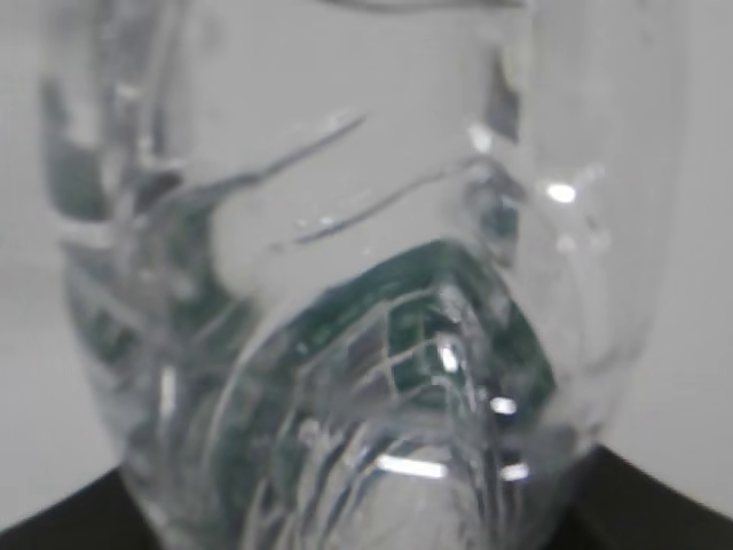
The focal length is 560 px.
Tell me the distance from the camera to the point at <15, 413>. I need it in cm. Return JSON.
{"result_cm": 26.6}
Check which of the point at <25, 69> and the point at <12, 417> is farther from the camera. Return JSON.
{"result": "point at <12, 417>"}
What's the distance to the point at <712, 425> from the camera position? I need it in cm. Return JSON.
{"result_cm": 35.4}
